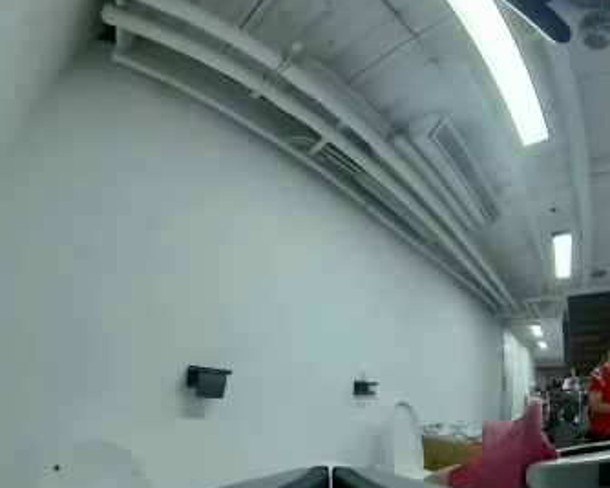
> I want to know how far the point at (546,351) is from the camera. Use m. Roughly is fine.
Maybe 3.7 meters.
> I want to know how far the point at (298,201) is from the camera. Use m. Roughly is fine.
Maybe 1.8 meters.
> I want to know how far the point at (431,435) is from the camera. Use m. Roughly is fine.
Maybe 1.8 meters.
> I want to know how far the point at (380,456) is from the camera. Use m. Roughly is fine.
Maybe 1.6 meters.
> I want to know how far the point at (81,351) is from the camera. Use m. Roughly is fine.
Maybe 0.9 meters.
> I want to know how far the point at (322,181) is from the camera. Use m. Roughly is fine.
Maybe 2.0 meters.
